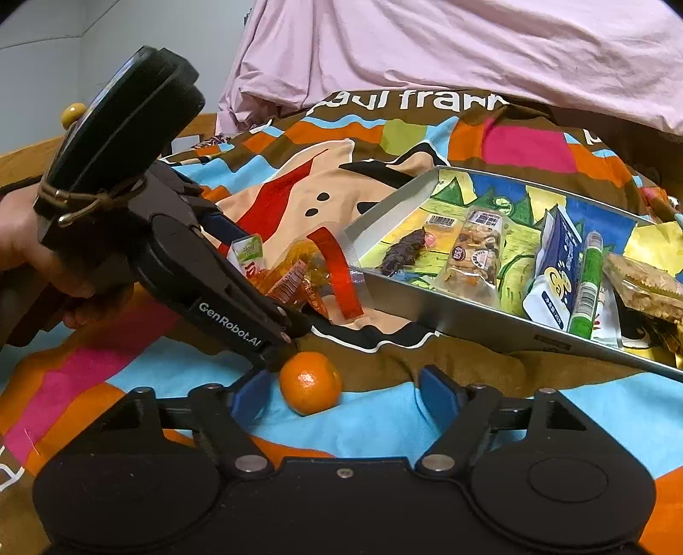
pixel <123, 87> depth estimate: 0.069 meters
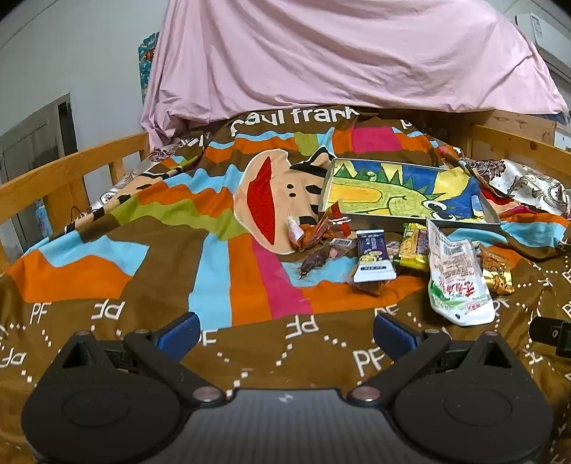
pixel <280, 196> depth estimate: 0.536 meters
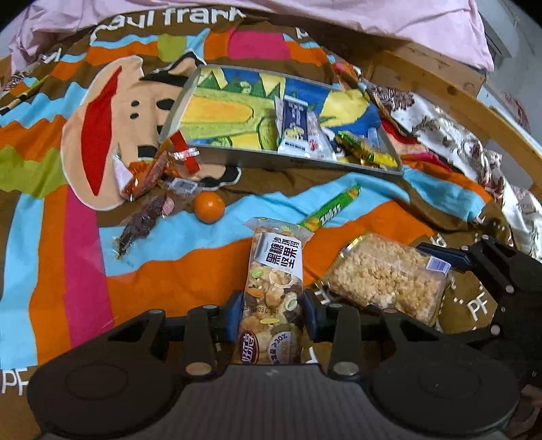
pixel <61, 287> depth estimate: 0.146 meters
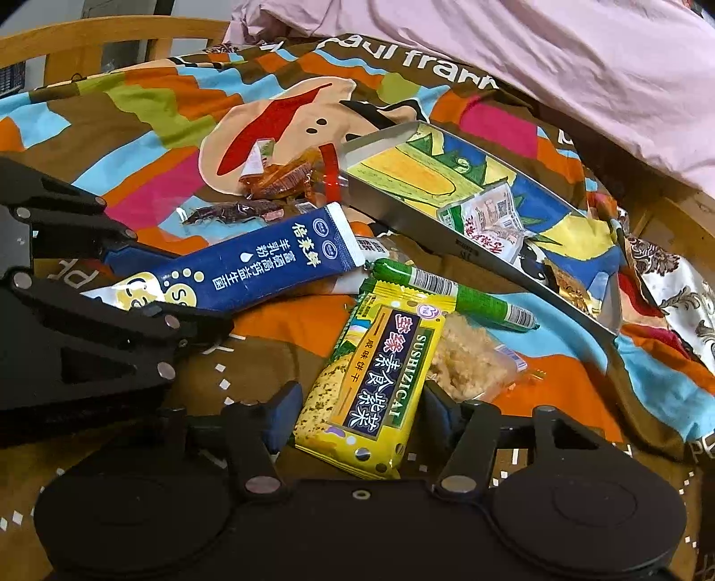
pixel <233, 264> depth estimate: 0.162 meters
